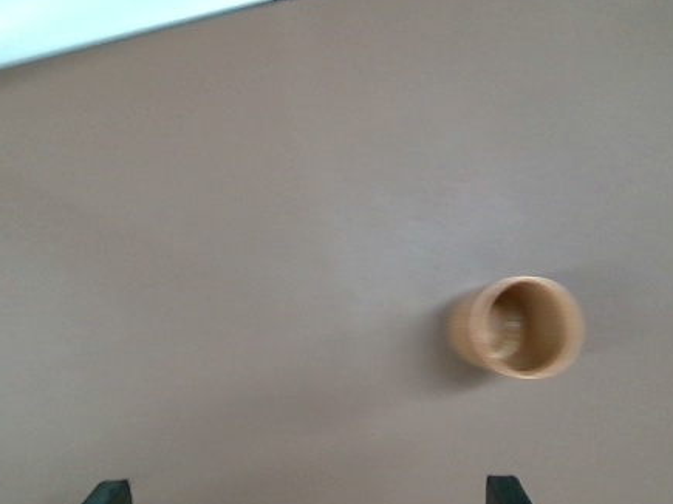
Q: How far off is the surface at [642, 373] from whoever took this picture? A rough figure will do.
A: 0.58 m.
Q: How far off is the surface at [110, 212] from whoever took this picture? A rough figure will do.
A: 0.60 m.
Q: How far off is the surface at [503, 268] from whoever took this picture? A rough figure will do.
A: 0.59 m.
Q: How far off is the surface at [502, 425] from whoever took this picture? A rough figure will do.
A: 0.58 m.
Q: How far off is the surface at [229, 429] from whoever took this picture? A rough figure will do.
A: 0.58 m.
Q: How far off is the surface at [670, 464] from whoever took this picture? A rough figure will do.
A: 0.57 m.
Q: For the log: distance between the surface at [110, 212] and the surface at [670, 464]? A rough figure will do.
A: 0.61 m.
Q: Can you tell how far the surface at [622, 3] is from the camera? A rough figure will do.
A: 0.62 m.
